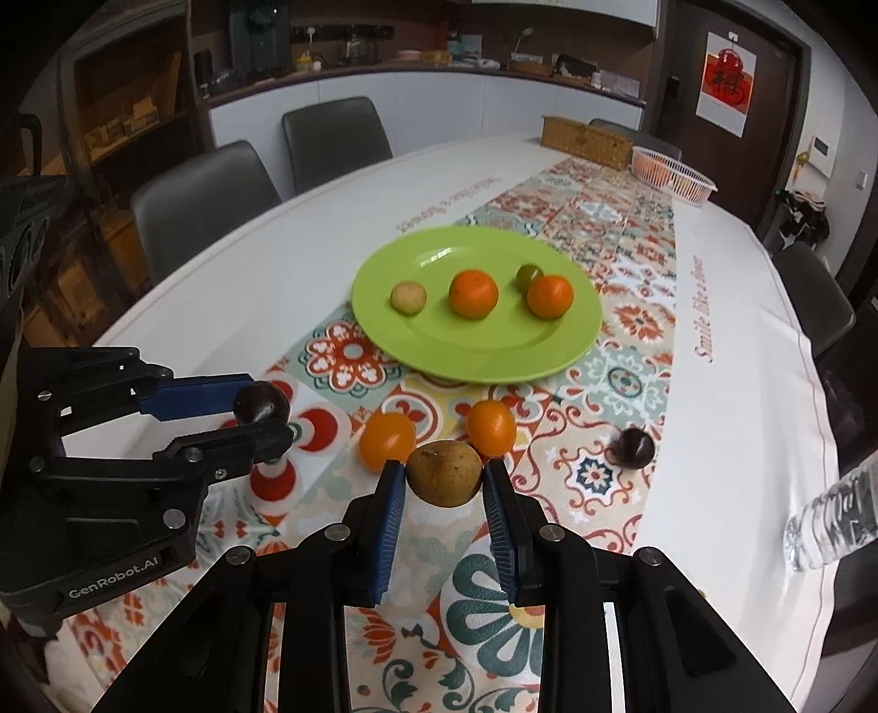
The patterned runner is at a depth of 138 mm.
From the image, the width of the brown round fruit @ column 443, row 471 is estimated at 26 mm.
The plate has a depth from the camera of 259 mm.
